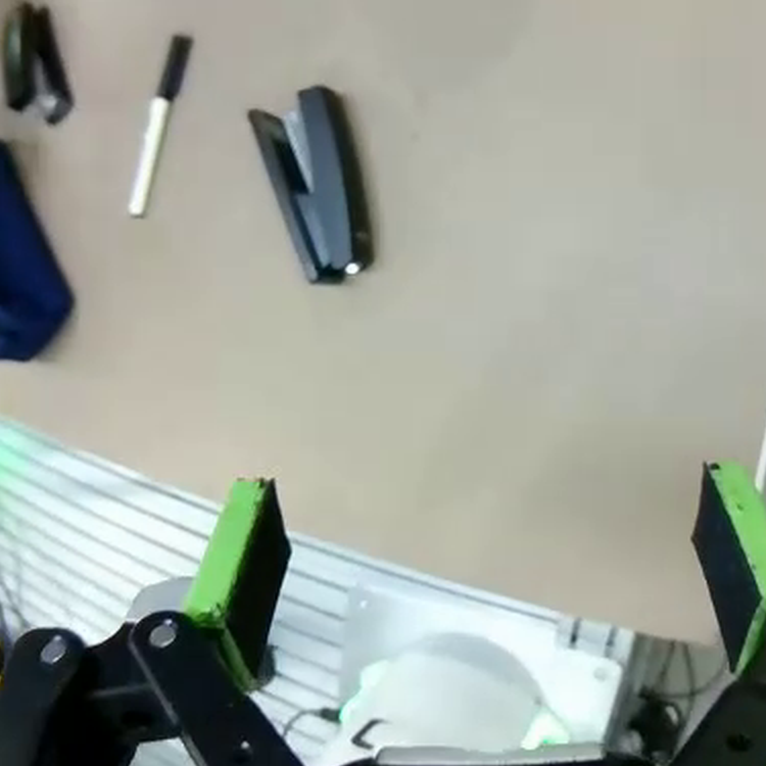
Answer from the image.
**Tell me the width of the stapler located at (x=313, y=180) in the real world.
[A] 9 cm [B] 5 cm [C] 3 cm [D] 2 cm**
[B] 5 cm

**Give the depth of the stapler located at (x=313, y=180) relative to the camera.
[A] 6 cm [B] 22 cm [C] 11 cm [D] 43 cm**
[D] 43 cm

